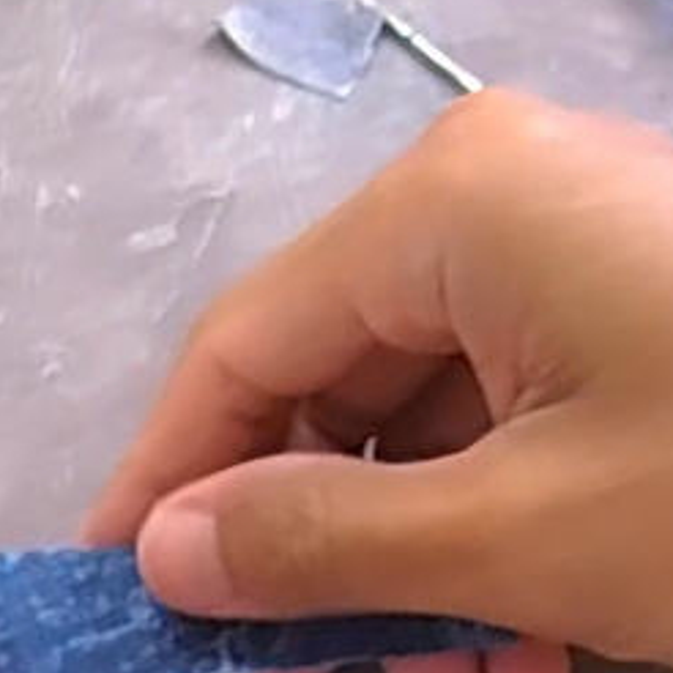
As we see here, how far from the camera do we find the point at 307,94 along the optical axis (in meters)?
0.30

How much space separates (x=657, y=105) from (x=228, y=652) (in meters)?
0.14

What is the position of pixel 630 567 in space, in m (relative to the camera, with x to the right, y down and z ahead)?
(0.033, 0.026, 0.176)

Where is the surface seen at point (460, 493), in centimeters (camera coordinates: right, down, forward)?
(1.5, 1.9, 18.8)

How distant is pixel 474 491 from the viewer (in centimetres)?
18.7

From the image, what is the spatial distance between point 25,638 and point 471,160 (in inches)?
3.49

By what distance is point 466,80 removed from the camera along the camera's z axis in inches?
11.70

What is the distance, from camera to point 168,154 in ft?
0.94

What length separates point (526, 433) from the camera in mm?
186

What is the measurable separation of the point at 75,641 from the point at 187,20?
13.4 centimetres

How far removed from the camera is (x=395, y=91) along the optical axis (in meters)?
0.30

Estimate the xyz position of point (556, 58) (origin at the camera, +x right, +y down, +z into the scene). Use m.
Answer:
(0.042, -0.053, 0.300)

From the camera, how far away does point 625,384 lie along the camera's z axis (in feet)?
0.58

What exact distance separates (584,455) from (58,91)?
0.498 ft

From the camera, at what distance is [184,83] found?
0.30 metres

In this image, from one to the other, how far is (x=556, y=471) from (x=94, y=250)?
0.390ft

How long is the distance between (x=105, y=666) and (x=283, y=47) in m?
0.13

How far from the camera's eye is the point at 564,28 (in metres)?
0.31
